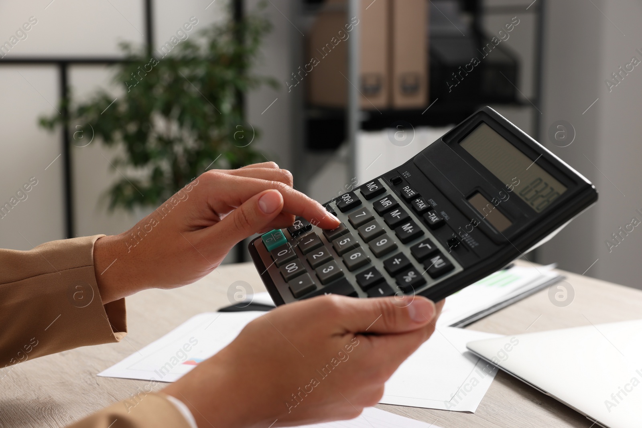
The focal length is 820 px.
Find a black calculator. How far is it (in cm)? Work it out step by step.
Pixel: (431, 219)
Endpoints: (262, 278), (575, 171)
Size in the image = √((575 − 262)² + (278 − 171)²) = 331 px
True size ≈ 17.5 cm
Depth = focal length × true size / size in the image = 820 × 17.5 / 331 = 43.4 cm
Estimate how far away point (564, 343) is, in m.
0.475
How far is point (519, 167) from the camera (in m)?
0.436
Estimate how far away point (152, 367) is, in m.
0.487
